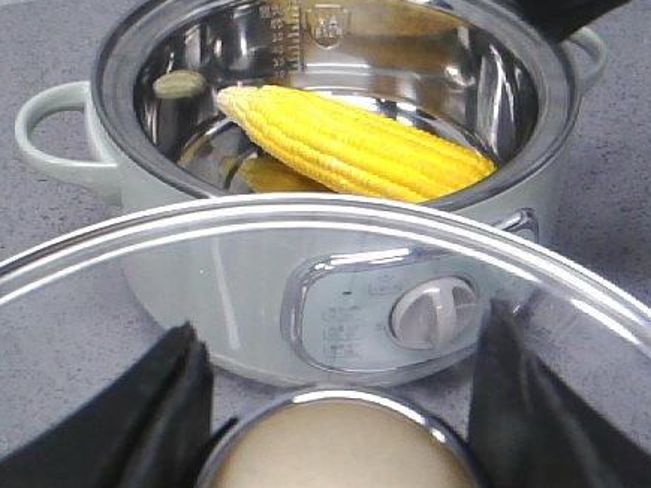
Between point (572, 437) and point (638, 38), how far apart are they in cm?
65.3

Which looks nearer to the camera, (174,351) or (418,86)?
(174,351)

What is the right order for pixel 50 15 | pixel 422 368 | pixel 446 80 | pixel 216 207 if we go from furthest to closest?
pixel 50 15
pixel 446 80
pixel 422 368
pixel 216 207

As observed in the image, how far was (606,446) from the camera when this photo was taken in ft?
0.275

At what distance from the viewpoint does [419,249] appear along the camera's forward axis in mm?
188

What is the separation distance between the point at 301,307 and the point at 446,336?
0.211 feet

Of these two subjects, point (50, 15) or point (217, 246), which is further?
point (50, 15)

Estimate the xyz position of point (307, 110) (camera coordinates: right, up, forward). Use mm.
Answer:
(-10, 74, 406)

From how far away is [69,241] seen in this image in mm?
167

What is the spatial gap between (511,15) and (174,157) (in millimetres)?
205

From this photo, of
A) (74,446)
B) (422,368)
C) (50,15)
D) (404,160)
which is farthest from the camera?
(50,15)

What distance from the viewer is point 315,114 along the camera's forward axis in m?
0.403

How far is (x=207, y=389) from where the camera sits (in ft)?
0.387

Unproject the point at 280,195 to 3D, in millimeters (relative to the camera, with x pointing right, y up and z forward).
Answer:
(-11, 12, 188)

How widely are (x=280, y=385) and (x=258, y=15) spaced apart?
22.4 cm

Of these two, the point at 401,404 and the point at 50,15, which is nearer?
the point at 401,404

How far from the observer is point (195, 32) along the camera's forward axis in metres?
0.418

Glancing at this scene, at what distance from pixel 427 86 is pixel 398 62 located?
24 mm

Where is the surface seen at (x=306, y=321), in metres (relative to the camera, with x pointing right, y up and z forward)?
(-0.008, -0.033, 0.317)

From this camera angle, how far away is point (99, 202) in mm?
487

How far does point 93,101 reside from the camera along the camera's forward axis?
33.3cm

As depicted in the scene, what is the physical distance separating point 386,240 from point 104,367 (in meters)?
0.253

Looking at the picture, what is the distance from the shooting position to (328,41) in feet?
1.516
